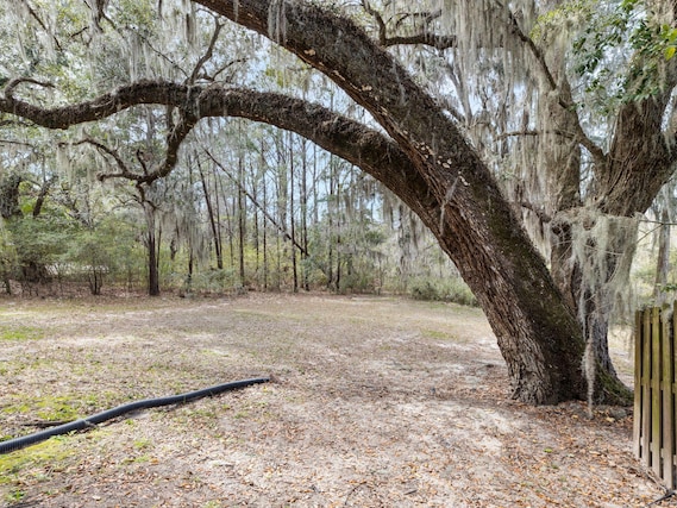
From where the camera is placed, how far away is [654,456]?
2113 millimetres

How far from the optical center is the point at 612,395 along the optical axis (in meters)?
3.04

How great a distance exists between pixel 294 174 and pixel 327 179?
1.85 m

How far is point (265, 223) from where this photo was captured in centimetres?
1669

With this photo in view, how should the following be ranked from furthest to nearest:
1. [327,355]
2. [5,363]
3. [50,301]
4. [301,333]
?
[50,301]
[301,333]
[327,355]
[5,363]

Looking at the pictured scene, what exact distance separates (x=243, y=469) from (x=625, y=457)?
7.44 ft

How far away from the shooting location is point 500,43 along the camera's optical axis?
3454 millimetres

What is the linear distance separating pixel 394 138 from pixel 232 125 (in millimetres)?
8099

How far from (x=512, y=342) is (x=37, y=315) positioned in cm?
779

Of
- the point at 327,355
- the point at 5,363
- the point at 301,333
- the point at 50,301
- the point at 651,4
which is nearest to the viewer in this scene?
the point at 651,4

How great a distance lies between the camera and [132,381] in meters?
3.14

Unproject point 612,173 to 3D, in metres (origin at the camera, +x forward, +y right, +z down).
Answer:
(3.43, 2.44, -0.72)

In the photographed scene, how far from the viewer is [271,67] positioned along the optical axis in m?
5.68

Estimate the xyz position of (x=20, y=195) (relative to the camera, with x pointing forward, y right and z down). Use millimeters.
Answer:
(10582, -9375, -1721)

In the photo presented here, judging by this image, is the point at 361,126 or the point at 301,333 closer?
the point at 361,126

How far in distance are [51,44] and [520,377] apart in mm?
6400

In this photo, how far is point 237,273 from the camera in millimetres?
13282

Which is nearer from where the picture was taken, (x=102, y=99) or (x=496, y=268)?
(x=496, y=268)

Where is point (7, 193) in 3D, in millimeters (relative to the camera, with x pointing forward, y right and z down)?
(9752, -9010, -1653)

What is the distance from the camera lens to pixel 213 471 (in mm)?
1904

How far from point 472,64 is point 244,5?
203 cm

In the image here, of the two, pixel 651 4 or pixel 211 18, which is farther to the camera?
pixel 211 18

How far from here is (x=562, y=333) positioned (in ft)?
9.85
